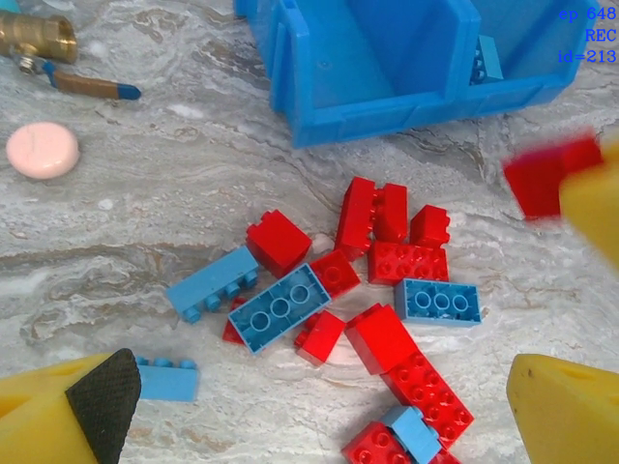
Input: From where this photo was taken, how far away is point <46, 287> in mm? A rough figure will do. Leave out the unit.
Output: 271
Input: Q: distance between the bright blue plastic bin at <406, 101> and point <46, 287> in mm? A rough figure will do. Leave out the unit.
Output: 321
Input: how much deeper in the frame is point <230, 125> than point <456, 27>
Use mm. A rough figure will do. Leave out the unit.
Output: 48
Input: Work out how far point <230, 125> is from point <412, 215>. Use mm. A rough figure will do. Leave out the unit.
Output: 190
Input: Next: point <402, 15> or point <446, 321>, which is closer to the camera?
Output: point <446, 321>
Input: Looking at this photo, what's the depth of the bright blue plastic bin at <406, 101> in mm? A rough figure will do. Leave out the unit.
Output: 333
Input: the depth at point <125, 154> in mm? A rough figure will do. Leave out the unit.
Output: 325
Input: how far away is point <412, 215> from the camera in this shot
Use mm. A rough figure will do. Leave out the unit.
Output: 354
